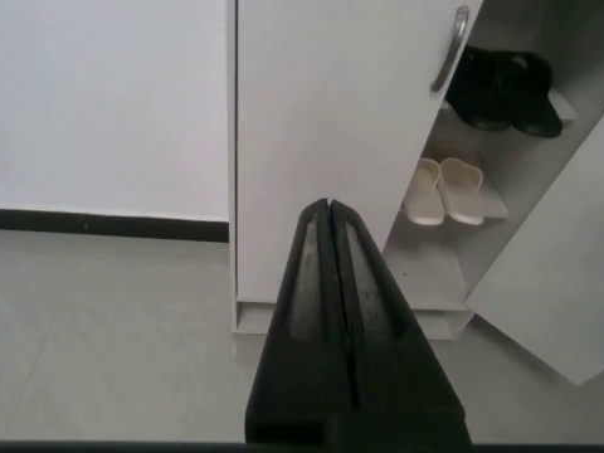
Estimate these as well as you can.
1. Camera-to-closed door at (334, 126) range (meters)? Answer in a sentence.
That's 0.481 m.
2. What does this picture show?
A dark gripper points toward a white cabinet with one door open, showing dark and pale footwear on its shelves.
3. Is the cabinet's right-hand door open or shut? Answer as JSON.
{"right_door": "open"}
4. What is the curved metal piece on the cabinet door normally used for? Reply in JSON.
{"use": "pulling the door open or shut"}
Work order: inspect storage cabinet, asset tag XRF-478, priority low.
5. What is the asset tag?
The asset tag is XRF-478.
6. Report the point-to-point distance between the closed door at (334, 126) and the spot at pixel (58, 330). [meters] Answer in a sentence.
That's roughly 0.700 m.
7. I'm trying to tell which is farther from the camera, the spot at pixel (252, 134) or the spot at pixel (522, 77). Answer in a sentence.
The spot at pixel (522, 77) is the farther one.
